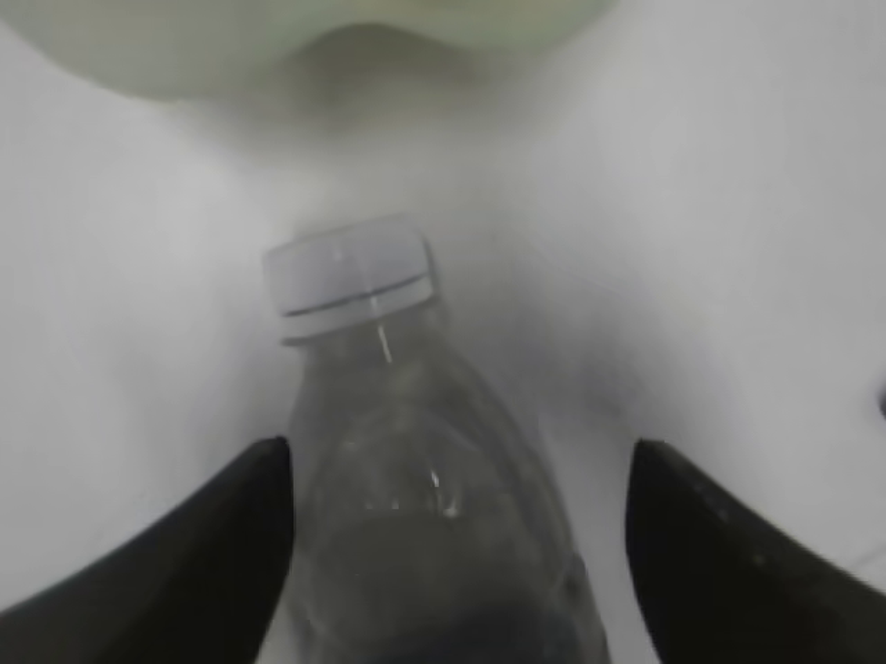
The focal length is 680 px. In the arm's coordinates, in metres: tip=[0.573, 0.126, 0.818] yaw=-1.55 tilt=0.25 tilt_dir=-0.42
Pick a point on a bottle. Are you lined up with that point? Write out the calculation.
Bottle: at (414, 552)
Spot straight below the gripper: (436, 435)
Offset right in the picture ≈ -0.005 m
Offset up in the picture ≈ -0.027 m
Picture right, in the arm's axes = (cos(yaw), sin(yaw)) = (cos(-1.55), sin(-1.55)) = (0.021, -1.000)
Picture up, in the arm's axes = (-sin(yaw), cos(yaw)) = (1.000, 0.021)
Move = offset right * picture right + offset up * picture up = -0.005 * (0.021, -1.000) + (-0.027) * (1.000, 0.021) = (-0.027, 0.004) m
Goal = tip + move = (0.573, 0.126) + (-0.027, 0.004) = (0.546, 0.130) m
Length of the move = sqrt((-0.027)^2 + 0.004^2) = 0.027 m
Lined up (within 0.02 m)? 0.027 >= 0.02, so no
